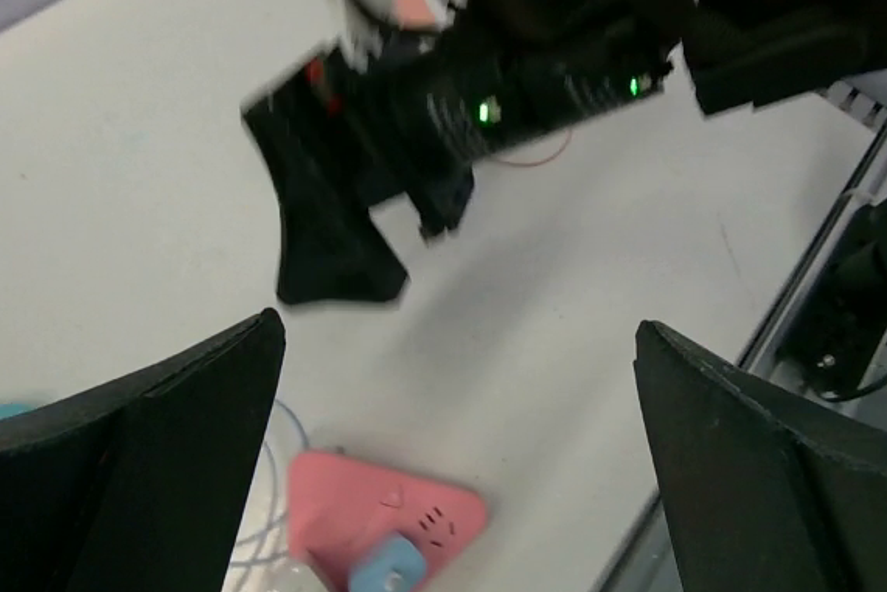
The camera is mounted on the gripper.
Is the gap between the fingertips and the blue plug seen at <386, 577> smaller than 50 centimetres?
Yes.
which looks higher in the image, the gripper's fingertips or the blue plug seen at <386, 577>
The gripper's fingertips.
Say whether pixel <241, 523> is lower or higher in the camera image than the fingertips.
Lower.
